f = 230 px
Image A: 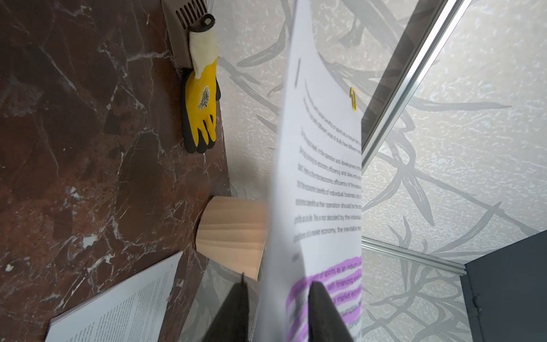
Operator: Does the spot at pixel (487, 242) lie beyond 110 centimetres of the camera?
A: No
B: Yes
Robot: A
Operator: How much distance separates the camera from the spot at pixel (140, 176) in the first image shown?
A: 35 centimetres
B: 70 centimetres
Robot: A
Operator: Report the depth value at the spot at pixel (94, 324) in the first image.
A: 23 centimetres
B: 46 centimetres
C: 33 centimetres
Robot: C
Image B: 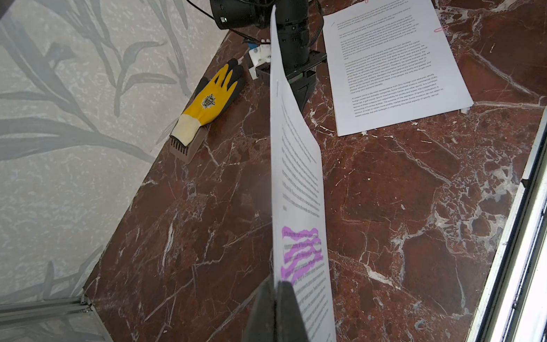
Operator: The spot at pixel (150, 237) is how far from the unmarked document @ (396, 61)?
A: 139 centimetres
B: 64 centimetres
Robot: B
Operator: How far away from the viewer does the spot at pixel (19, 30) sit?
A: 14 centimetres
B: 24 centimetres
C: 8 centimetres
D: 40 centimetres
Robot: D
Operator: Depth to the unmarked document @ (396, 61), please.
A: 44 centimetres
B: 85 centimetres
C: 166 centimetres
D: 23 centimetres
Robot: A
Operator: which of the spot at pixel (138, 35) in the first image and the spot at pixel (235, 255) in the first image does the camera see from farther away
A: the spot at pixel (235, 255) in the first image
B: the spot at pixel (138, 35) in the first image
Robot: A
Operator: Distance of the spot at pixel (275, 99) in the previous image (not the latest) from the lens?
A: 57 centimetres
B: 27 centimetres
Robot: A
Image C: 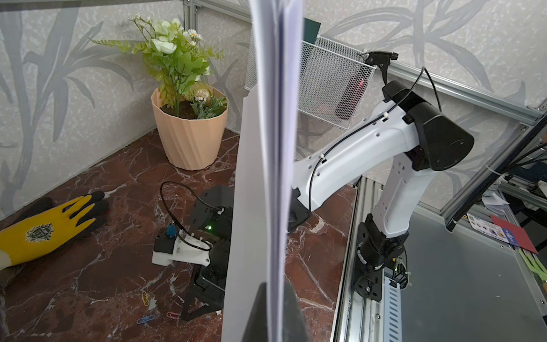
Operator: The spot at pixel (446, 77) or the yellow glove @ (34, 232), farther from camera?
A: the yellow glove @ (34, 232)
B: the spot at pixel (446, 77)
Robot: B
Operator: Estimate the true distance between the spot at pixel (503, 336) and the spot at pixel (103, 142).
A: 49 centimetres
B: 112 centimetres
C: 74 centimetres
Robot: B
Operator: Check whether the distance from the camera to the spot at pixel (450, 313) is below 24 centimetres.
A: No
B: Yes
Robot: A
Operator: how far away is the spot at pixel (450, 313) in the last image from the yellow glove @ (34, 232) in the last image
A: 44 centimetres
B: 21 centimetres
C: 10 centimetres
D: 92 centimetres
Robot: D
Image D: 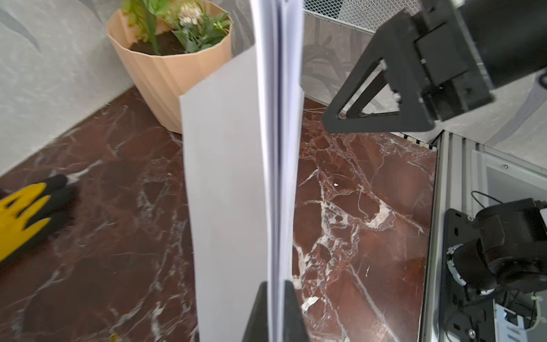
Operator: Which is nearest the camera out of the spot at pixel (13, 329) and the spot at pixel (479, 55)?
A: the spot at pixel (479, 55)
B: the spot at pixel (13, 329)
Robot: A
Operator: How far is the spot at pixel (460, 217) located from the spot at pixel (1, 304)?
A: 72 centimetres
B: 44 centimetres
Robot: A
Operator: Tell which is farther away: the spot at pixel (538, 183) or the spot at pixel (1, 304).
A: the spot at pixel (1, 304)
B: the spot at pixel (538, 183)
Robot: B
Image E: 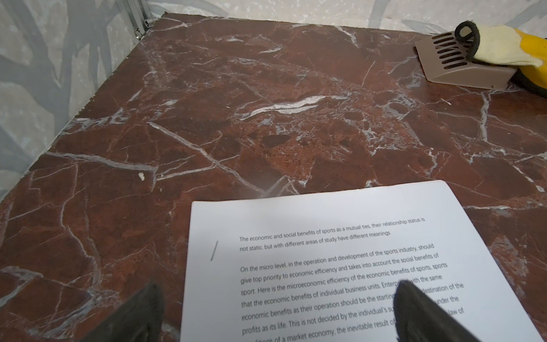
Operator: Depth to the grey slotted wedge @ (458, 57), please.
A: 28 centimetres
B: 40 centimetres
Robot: A
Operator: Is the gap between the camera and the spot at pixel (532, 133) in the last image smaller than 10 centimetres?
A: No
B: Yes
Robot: A
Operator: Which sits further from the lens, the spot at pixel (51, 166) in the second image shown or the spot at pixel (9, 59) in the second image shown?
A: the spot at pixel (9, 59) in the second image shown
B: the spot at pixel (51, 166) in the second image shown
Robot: B
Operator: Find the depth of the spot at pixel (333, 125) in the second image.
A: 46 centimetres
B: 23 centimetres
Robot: A
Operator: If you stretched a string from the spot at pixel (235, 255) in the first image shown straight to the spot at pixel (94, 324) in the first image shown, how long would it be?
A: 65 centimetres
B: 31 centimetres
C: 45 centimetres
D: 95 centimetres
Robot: B
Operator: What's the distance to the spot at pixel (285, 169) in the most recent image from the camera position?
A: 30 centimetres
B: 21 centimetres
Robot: B
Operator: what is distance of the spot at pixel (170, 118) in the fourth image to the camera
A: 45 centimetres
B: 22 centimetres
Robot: A
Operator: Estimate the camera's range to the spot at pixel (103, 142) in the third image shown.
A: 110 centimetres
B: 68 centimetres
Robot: B
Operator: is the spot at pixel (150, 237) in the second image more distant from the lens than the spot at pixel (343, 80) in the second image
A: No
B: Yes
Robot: B
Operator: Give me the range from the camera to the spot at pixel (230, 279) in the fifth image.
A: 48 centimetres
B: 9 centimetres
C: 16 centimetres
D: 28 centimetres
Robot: C
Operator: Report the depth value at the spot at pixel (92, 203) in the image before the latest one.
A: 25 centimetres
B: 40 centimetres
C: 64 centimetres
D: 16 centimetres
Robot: B
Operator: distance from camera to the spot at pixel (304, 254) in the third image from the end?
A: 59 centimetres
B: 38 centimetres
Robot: A
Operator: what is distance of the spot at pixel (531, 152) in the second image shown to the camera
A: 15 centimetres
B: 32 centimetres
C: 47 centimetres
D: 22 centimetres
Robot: B
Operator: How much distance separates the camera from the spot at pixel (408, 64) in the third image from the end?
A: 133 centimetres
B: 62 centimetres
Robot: B
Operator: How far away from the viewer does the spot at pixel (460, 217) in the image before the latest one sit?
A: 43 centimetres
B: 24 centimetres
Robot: A
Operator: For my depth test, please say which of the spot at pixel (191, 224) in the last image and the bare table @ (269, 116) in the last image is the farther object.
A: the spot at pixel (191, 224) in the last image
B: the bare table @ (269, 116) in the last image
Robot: B
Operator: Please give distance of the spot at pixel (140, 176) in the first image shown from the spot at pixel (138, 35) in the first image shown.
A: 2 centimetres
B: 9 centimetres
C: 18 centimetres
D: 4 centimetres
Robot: C
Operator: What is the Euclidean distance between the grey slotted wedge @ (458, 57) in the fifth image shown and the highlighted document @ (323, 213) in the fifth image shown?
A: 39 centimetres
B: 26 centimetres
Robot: B
